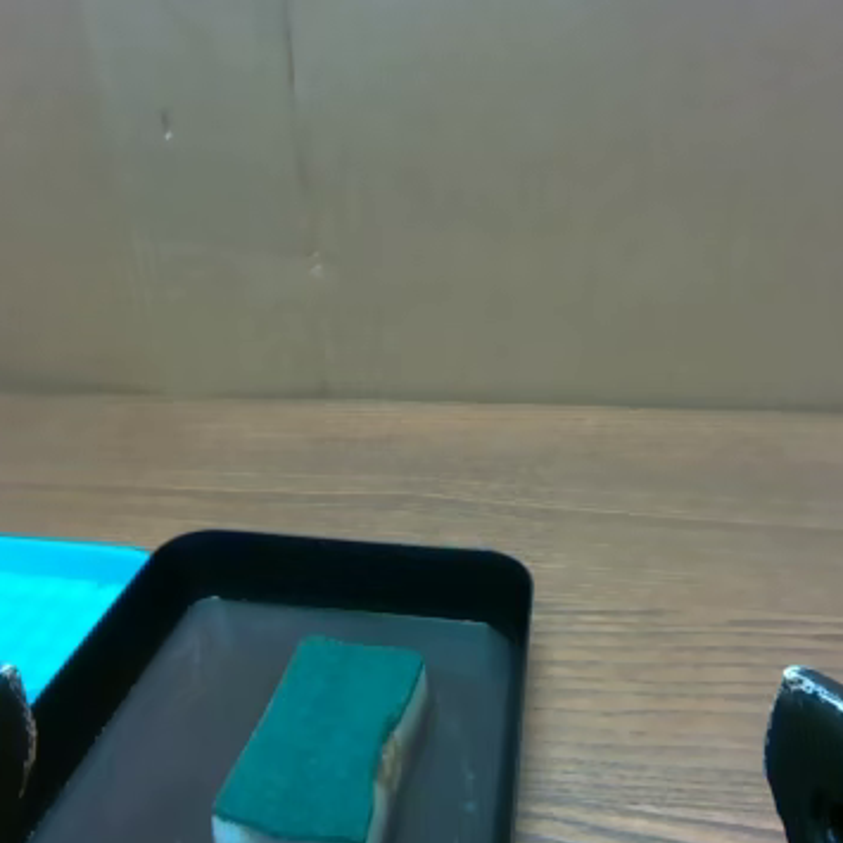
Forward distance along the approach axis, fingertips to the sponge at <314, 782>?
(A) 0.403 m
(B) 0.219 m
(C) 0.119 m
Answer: (C) 0.119 m
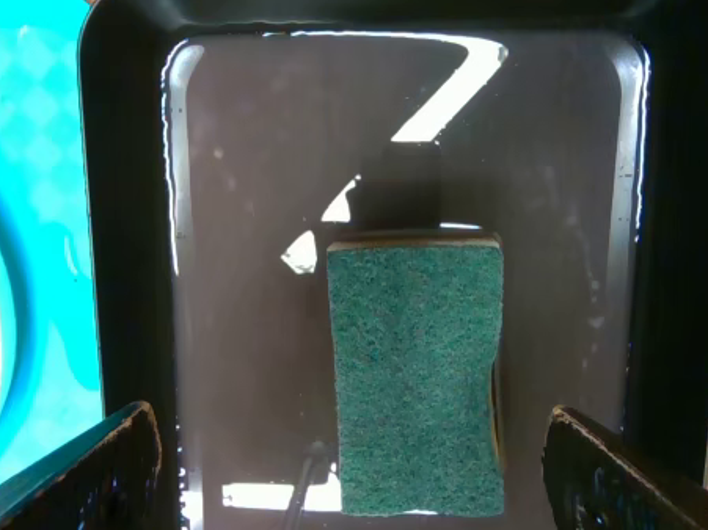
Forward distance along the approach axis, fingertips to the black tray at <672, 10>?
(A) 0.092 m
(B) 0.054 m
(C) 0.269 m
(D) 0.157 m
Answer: (A) 0.092 m
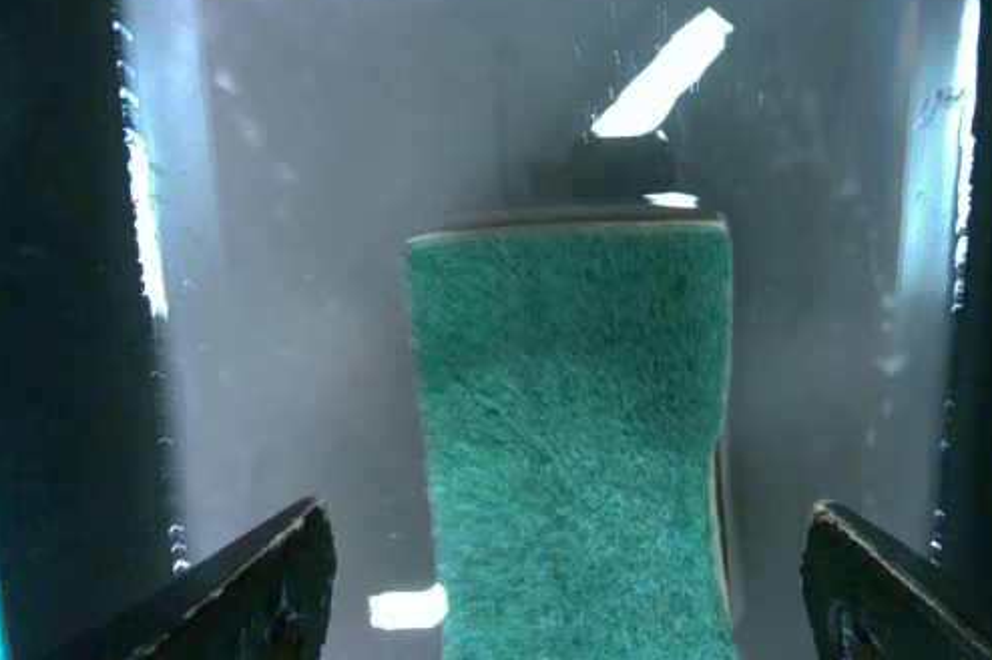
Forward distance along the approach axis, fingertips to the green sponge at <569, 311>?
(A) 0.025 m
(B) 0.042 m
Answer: (A) 0.025 m
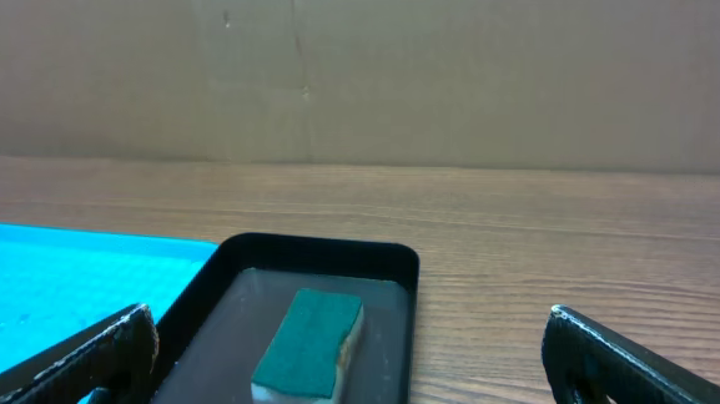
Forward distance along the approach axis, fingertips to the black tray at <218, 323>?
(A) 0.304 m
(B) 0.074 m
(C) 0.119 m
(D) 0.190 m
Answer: (D) 0.190 m
